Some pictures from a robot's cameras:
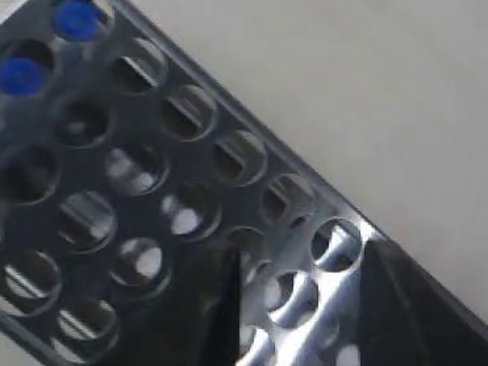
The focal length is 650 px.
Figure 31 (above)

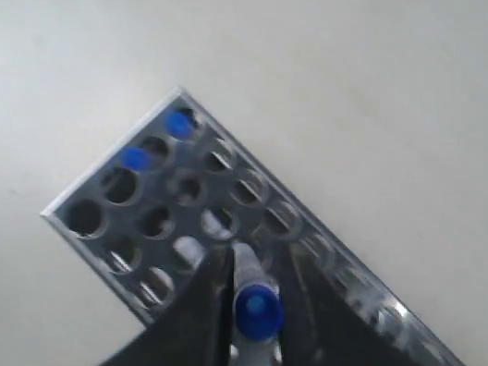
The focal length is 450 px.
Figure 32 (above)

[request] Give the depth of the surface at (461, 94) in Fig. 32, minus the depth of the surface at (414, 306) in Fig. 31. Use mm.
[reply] 272mm.
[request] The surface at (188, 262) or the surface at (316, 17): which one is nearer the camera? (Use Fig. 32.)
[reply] The surface at (188, 262).
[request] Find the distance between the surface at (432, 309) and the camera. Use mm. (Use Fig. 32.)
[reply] 339mm.
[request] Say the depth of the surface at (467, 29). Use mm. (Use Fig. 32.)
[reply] 374mm.
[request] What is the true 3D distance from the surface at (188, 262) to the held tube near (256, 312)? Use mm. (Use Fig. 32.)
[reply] 153mm.
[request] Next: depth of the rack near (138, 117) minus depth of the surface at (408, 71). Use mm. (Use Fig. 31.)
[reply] -110mm.
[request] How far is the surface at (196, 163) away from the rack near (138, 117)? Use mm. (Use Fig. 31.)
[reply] 27mm.
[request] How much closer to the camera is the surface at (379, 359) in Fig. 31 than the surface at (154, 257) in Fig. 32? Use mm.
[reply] 157mm.
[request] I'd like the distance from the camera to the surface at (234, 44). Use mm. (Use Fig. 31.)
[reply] 323mm.
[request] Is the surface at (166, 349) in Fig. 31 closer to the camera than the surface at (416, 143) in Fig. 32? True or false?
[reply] True.
